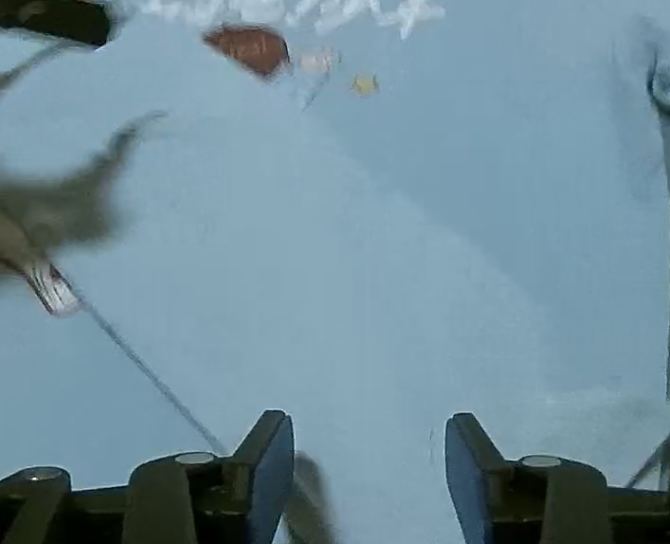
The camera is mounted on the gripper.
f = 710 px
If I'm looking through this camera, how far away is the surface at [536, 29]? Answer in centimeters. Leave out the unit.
27.2
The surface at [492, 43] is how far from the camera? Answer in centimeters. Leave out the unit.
27.0
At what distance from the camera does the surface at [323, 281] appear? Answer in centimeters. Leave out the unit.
20.7
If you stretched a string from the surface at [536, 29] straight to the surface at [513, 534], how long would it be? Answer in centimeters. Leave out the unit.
23.3
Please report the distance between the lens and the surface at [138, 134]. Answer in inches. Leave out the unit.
10.5
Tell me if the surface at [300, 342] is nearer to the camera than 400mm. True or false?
True
